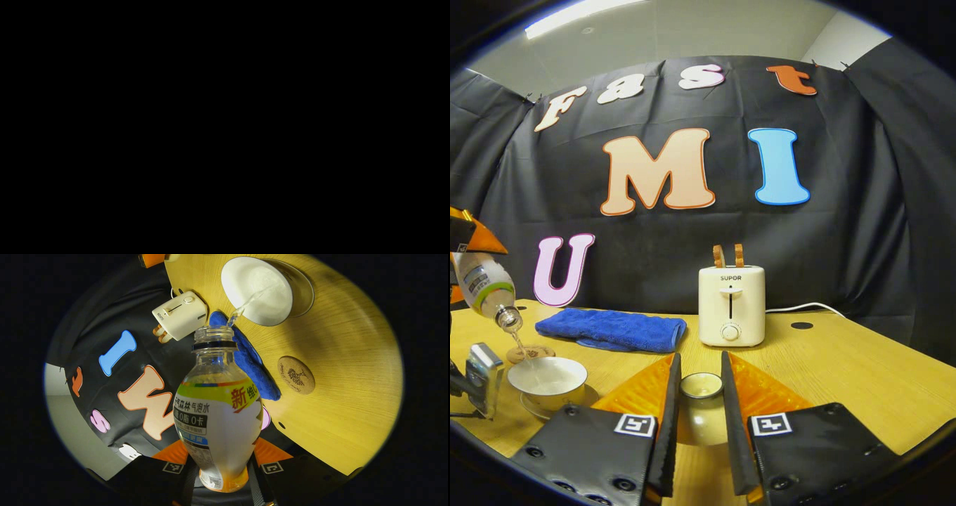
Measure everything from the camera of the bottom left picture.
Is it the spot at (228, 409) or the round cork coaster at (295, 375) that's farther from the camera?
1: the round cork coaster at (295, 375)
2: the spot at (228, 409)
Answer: 1
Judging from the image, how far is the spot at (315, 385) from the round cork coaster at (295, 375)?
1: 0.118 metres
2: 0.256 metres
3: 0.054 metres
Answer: 3
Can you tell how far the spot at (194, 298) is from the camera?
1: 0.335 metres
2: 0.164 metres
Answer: 1
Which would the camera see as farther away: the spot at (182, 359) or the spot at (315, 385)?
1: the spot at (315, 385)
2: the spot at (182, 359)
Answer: 2
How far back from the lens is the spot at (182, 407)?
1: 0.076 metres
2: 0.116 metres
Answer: 1
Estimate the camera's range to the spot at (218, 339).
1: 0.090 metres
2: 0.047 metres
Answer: 1
